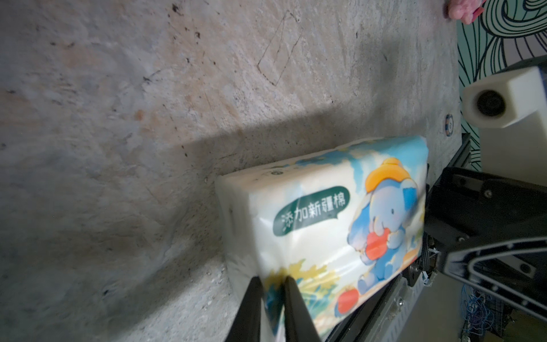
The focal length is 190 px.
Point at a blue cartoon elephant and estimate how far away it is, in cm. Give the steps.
Position in the image: (377, 230)
Opposite edges: (364, 293), (399, 161)
Size in pixels = √((399 − 364)² + (293 − 161)²) = 137 px
Actual size ≈ 8.0 cm
Distance = focal length × actual size / size in pixels = 190 × 8.0 / 137 = 11.1 cm
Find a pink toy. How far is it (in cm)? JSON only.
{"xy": [468, 14], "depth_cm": 31.4}
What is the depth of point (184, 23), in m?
0.106
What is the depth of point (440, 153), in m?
0.354
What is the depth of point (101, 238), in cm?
9.1
